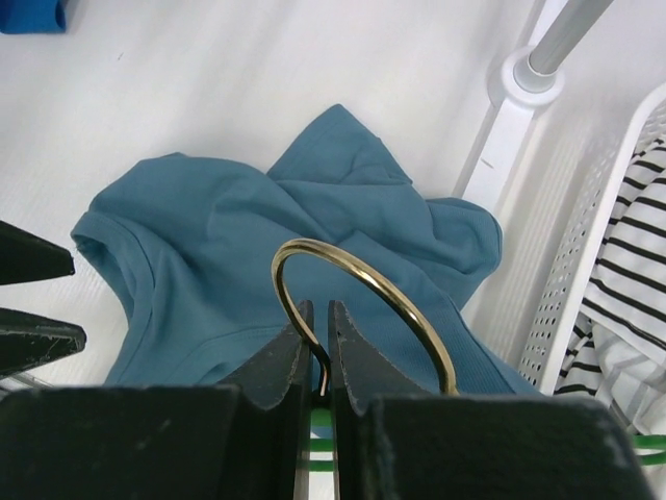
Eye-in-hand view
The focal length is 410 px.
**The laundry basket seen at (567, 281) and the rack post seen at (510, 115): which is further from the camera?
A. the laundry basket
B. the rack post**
B

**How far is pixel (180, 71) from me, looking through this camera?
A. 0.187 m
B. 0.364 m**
B

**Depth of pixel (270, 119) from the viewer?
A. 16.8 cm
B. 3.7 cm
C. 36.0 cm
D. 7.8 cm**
C

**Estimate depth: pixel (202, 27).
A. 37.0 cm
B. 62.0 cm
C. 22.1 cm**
A

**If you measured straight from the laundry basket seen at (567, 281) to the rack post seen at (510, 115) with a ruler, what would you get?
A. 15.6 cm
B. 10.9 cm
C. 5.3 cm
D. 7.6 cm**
A

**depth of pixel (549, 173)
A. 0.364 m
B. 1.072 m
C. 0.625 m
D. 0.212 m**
A

